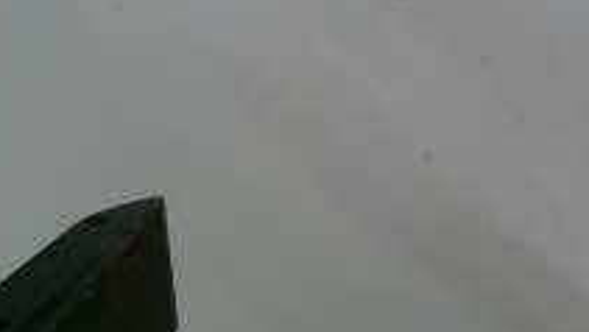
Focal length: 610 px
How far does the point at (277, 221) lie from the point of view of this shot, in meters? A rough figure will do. 0.23 meters
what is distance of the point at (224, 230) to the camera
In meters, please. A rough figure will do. 0.24 meters
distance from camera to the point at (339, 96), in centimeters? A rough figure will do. 23 centimeters
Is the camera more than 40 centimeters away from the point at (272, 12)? No
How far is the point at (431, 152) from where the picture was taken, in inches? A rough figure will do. 9 inches
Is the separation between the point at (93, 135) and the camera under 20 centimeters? No
